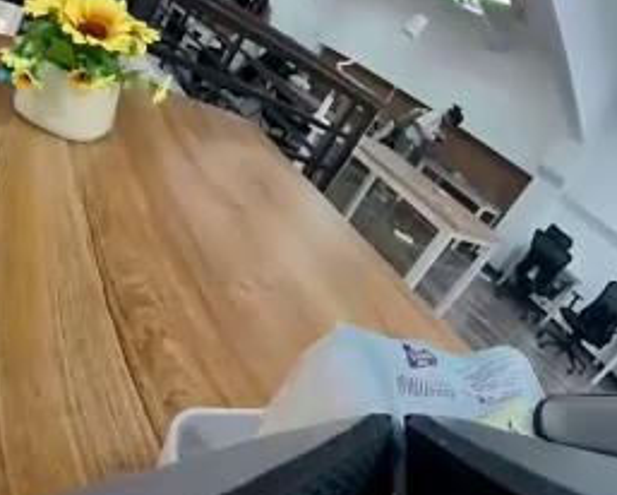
Q: Check whether the spot at <598, 383> lies at a greater depth than the spot at <555, 193>. Return a boolean.
A: False
Q: Of the spot at <414, 335> and the spot at <116, 22>, is the latter farther from the camera? Return a boolean.
A: False
Q: Depth reading at the spot at <327, 3>? Use a full sentence.
A: The spot at <327, 3> sits 570 centimeters from the camera.
Q: Depth estimate for the spot at <486, 318>, please. Use a full sentence.
A: The photo places the spot at <486, 318> at a depth of 301 centimeters.
